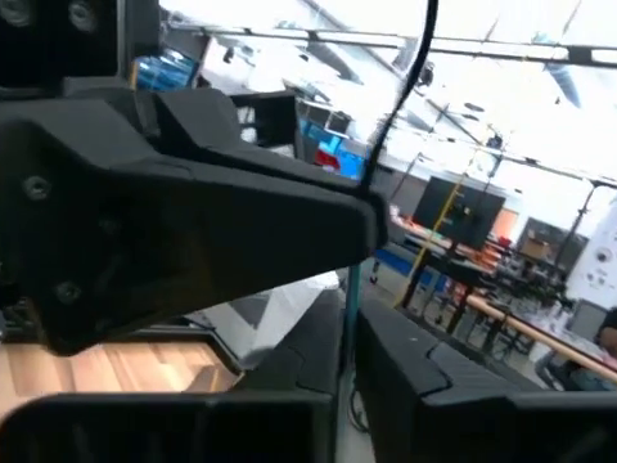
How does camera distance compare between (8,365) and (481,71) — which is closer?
(8,365)

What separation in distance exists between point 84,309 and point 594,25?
3.766 m

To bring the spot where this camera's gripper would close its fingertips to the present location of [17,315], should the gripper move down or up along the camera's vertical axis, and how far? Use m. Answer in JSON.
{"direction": "down", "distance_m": 0.090}

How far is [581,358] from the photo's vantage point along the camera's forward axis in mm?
2079

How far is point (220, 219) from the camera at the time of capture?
0.277 feet

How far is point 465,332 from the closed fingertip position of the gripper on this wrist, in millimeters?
2867

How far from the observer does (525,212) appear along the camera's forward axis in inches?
160.24

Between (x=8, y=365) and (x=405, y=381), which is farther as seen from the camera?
(x=8, y=365)

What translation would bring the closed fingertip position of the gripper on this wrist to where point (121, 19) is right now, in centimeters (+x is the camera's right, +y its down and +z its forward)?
(-7.2, -8.8, 2.6)

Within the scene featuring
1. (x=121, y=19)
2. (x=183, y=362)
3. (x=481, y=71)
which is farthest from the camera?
(x=481, y=71)

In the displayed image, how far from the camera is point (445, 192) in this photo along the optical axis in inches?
120.30

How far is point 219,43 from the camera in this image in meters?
5.173

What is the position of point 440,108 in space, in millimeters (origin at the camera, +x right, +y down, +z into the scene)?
(1440, -1341, 4529)

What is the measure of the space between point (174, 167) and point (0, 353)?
0.550 meters

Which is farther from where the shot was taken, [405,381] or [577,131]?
[577,131]

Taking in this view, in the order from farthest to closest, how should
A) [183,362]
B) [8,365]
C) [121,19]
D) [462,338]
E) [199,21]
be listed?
[199,21]
[462,338]
[183,362]
[8,365]
[121,19]

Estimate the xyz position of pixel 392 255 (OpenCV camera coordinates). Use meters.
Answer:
(0.952, 0.269, 4.699)

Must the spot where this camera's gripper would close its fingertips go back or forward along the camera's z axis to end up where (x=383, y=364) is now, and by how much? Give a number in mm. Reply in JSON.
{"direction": "back", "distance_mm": 30}

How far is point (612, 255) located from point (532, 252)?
62.0 centimetres

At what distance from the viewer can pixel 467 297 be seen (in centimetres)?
256.2

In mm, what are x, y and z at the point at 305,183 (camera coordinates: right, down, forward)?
(-1, -10, 87)

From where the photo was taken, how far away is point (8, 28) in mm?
114

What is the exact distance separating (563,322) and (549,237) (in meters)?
1.301

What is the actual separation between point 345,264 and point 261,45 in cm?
565.2

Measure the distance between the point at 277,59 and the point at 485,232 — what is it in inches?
140.12

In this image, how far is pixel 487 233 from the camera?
112.04 inches

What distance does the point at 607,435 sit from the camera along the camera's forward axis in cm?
3.5
